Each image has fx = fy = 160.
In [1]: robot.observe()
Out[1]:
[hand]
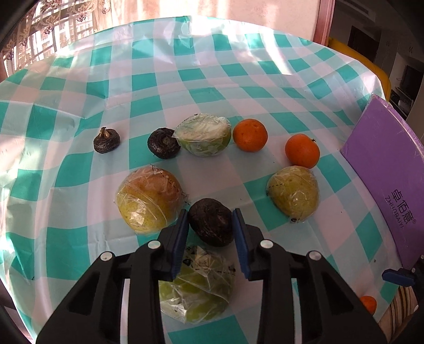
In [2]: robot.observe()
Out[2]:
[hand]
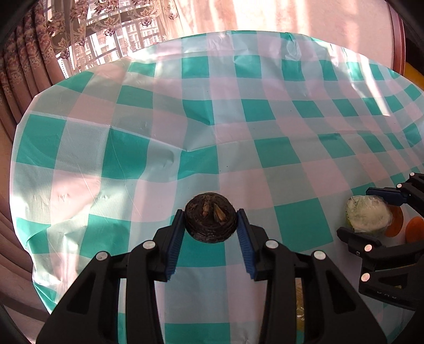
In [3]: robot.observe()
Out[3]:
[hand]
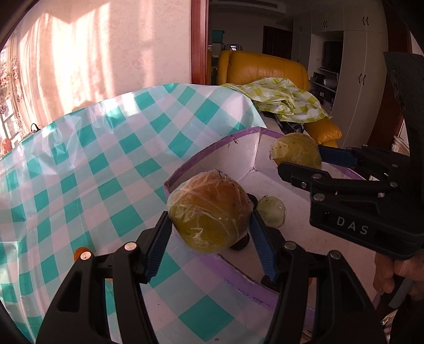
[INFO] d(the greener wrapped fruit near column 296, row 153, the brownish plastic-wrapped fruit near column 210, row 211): 0.095m
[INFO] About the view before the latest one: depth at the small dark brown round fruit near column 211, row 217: 0.105m
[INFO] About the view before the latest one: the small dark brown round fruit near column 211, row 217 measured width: 0.036m
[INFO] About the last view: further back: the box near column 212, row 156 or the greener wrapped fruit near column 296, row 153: The box
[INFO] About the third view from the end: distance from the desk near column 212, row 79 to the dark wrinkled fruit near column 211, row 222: 0.335m
